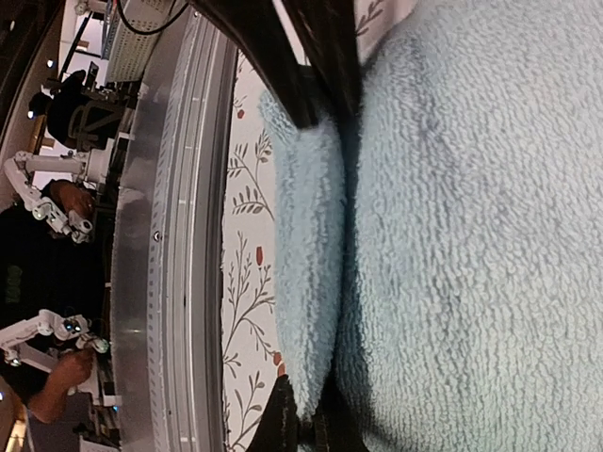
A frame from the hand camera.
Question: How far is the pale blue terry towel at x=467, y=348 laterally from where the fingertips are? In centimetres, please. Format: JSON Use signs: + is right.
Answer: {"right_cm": 3.2}

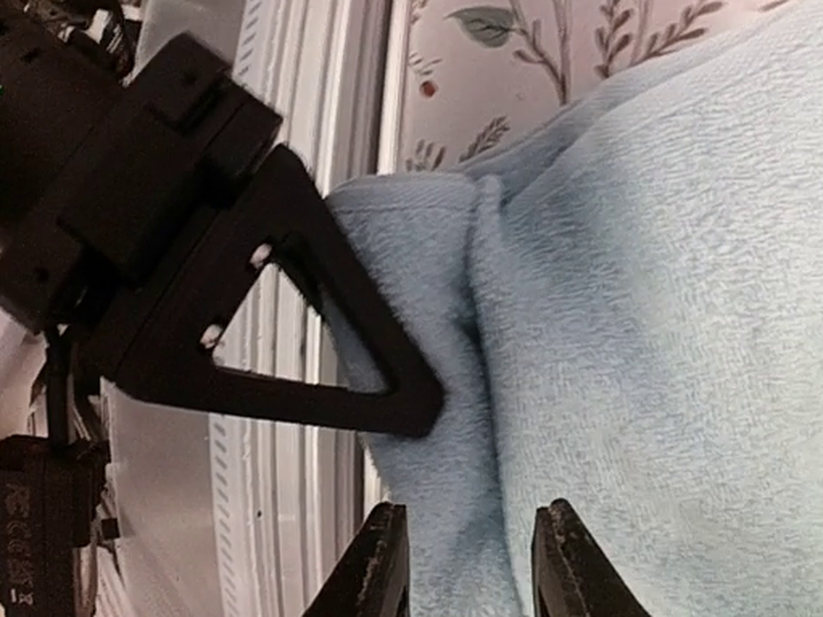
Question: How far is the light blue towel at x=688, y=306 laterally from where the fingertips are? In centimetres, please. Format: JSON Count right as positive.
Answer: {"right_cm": 5.1}

